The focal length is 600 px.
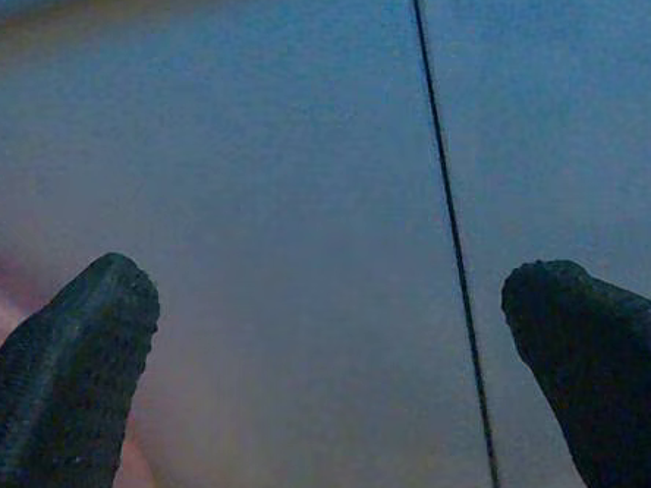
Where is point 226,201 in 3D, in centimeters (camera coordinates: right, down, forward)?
(-4.6, -1.9, 27.5)

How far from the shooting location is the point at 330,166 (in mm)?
254

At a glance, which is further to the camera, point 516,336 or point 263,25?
point 263,25

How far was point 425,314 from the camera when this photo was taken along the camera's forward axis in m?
0.300

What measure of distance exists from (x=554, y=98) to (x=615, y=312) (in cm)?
15.9

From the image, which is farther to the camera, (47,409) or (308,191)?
(308,191)

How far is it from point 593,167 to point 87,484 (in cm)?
21.5

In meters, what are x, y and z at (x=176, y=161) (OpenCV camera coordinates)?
(-0.067, -0.036, 0.263)

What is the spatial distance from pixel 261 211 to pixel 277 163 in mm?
29

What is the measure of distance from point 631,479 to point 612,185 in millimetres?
185

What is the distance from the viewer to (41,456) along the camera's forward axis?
0.204 ft

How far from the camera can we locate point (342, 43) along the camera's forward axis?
0.713ft

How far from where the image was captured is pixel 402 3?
20.5cm

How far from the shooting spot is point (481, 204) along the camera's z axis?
253 millimetres

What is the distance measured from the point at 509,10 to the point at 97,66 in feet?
0.514

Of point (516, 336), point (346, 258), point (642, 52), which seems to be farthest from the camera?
point (346, 258)

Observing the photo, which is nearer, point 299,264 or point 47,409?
point 47,409

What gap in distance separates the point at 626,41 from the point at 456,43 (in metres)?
0.054

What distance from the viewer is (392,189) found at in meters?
0.257

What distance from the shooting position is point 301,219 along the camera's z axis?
0.275m

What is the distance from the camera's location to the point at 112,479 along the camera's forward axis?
8.5 cm

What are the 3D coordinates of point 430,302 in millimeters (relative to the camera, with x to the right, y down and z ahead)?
(50, 29, 295)

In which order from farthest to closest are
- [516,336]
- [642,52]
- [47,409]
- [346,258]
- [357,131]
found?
[346,258]
[357,131]
[642,52]
[516,336]
[47,409]
